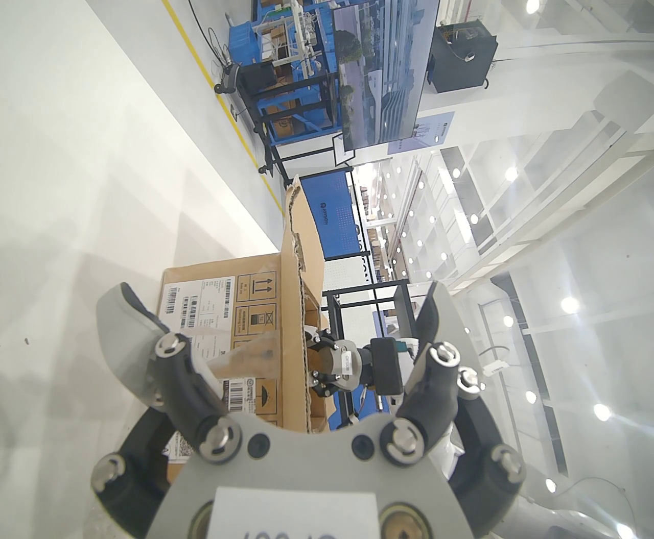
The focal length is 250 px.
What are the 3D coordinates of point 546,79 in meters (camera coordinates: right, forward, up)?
(2.870, 2.669, 2.389)

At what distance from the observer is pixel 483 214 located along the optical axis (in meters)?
4.605

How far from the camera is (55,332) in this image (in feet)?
0.573

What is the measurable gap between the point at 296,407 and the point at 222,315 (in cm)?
12.7

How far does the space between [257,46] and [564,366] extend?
21.017ft

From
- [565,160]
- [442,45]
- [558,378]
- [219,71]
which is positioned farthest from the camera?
[558,378]

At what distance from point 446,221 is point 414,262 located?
1.103 meters

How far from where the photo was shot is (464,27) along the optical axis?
8.139 feet

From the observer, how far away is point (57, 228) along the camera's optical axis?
7.35 inches

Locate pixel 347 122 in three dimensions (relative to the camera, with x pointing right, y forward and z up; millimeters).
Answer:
(373, 2581, 1629)

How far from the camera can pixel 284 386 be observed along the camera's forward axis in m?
0.219

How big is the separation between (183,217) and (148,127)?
122 millimetres

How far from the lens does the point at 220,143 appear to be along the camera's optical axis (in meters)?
1.939

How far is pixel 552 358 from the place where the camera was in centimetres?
401.5

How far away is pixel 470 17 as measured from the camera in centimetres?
288.7

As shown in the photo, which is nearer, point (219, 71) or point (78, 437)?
point (78, 437)

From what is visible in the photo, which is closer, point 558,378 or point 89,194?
point 89,194

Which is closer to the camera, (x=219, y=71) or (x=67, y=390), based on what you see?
(x=67, y=390)

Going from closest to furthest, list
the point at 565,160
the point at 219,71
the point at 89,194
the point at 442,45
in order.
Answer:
the point at 89,194 → the point at 219,71 → the point at 442,45 → the point at 565,160

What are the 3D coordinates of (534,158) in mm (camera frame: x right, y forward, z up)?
(3576, 3706, 1865)

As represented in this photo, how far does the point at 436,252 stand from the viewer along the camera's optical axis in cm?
553.3

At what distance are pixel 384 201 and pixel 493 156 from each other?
6.784 feet

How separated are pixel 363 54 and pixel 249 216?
225.9 cm
